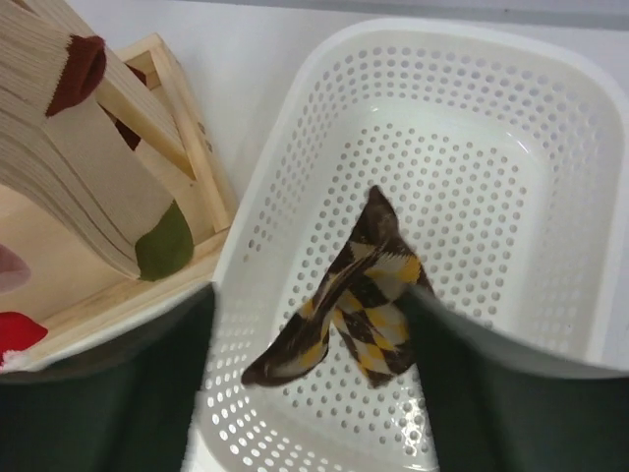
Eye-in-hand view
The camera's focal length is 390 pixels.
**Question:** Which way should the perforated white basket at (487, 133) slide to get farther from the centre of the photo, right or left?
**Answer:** right

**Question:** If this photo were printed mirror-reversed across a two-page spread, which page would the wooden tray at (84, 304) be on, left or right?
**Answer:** right

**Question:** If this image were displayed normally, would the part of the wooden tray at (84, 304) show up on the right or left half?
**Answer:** left

